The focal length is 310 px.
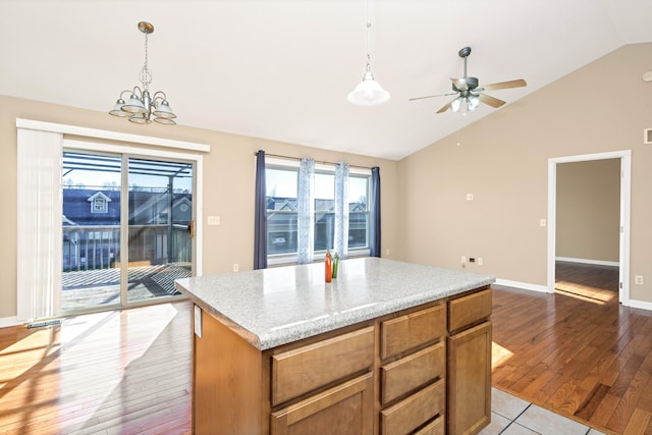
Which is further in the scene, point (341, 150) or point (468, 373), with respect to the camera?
point (341, 150)

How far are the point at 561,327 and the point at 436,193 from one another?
362 centimetres

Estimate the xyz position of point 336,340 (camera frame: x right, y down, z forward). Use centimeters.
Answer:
(4, 46, 114)

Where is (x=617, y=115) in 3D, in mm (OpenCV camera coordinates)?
(4210, -1469, 4449)

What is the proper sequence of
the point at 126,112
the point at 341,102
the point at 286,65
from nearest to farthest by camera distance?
the point at 126,112 < the point at 286,65 < the point at 341,102

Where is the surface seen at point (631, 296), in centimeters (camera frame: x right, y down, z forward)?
(429, 112, 434)

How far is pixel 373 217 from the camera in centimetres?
673

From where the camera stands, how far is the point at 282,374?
3.25ft

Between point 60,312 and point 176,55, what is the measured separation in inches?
130

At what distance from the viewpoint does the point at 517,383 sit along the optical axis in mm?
2416

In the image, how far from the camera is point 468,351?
5.56 feet

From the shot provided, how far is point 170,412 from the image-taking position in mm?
2045

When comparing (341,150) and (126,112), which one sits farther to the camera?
(341,150)

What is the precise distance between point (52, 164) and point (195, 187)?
5.30 ft

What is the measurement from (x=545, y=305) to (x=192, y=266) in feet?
17.0

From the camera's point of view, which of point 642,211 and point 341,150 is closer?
point 642,211

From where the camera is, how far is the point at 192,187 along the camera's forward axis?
15.3 feet

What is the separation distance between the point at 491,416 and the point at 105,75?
184 inches

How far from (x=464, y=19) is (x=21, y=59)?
4.56 m

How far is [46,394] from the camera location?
2217mm

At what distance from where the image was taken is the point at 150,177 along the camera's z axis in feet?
14.4

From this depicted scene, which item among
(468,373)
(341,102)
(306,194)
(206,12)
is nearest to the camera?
(468,373)

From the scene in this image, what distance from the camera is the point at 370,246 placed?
6.81 m
